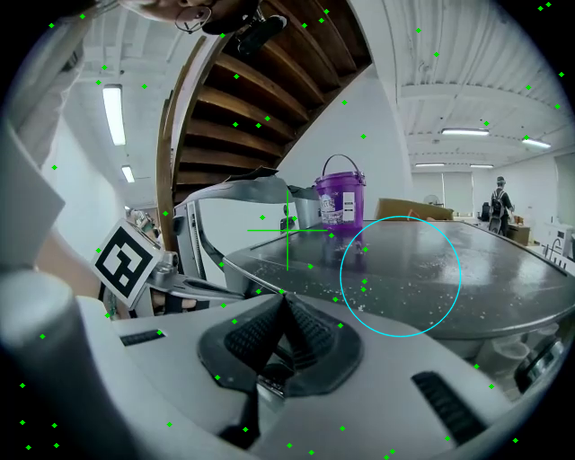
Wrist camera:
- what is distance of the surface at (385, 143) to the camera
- 103.3 centimetres
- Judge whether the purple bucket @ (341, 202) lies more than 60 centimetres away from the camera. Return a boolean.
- False
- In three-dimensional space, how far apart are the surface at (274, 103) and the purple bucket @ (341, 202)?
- 129.6 centimetres
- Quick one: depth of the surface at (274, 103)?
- 100.8 centimetres
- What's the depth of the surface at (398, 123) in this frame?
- 91.1 centimetres
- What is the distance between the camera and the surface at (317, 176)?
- 149.2 centimetres
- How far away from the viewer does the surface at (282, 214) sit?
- 60.8 centimetres
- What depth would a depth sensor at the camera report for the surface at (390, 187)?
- 111.5 centimetres
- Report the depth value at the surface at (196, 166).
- 116.2 centimetres
